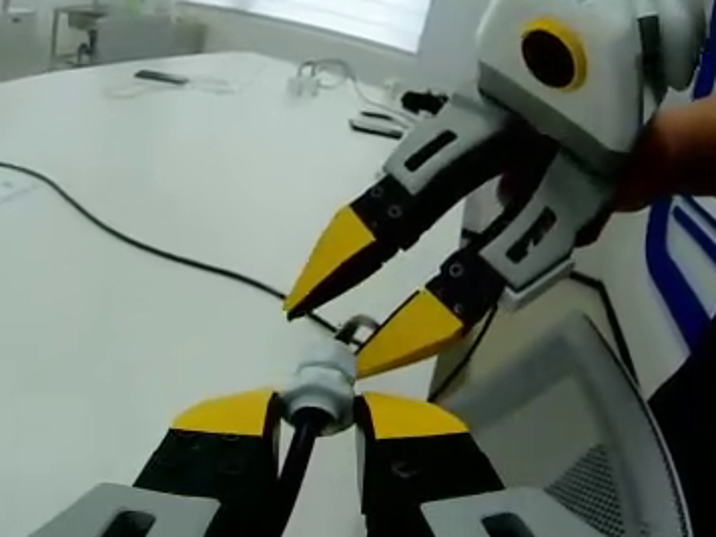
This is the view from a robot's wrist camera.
what depth is the spot at (x=592, y=279) at
(in mm) Answer in a sentence.
Relative to the camera, the spot at (x=592, y=279) sits at a depth of 2559 mm.

Work out whether the spot at (x=464, y=61) or the spot at (x=127, y=411) is the more distant one. Answer in a sentence.
Out of the spot at (x=464, y=61) and the spot at (x=127, y=411), the one further from the camera is the spot at (x=464, y=61).

Could you estimate how far the spot at (x=480, y=101) is from the camera (mm)? Answer in a sentence.
In camera coordinates, the spot at (x=480, y=101) has a depth of 175 mm.

Measure the spot at (x=464, y=61) to the spot at (x=592, y=279), straight line. (in mm) Answer in a sentence.
The spot at (x=592, y=279) lies at a distance from the spot at (x=464, y=61) of about 1641 mm.

How far is the spot at (x=380, y=359) from where the picture was taken (mm)? Answer in a sentence.
The spot at (x=380, y=359) appears at a camera distance of 156 mm.

Along the camera's viewing axis, how much farther is the spot at (x=63, y=293) than the spot at (x=516, y=49) (mm)? Answer in a sentence.
How much farther the spot at (x=63, y=293) is than the spot at (x=516, y=49) from the camera: 222 mm.

How far apart, point to point, are the spot at (x=480, y=101) and the spot at (x=380, y=359) (mm)? Answer in a sentence.
From the spot at (x=480, y=101) to the spot at (x=380, y=359) it is 119 mm.

